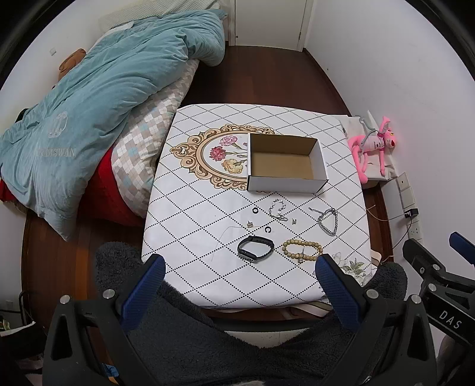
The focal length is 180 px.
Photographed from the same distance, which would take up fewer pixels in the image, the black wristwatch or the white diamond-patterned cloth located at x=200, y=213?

The black wristwatch.

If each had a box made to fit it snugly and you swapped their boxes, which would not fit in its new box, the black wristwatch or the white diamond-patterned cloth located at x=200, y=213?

The white diamond-patterned cloth.

